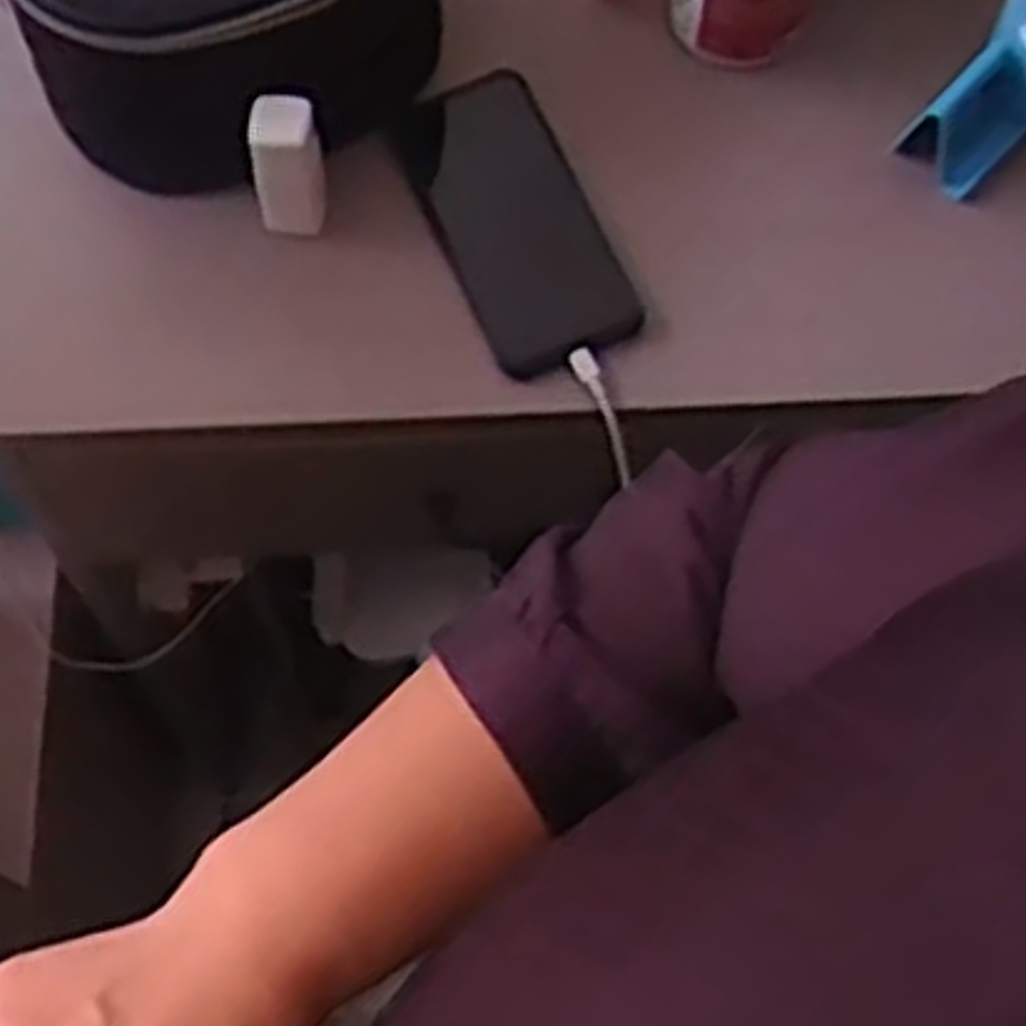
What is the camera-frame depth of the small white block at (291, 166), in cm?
76.4
